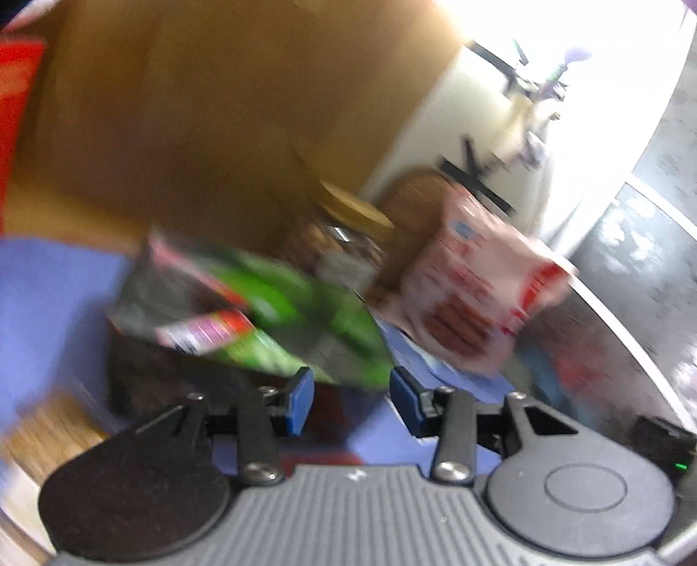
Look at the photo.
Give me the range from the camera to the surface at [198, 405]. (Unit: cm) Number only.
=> 8.3
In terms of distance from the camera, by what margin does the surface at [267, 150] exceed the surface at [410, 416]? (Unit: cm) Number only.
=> 20.3
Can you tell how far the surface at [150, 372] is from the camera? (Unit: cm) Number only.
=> 15.1
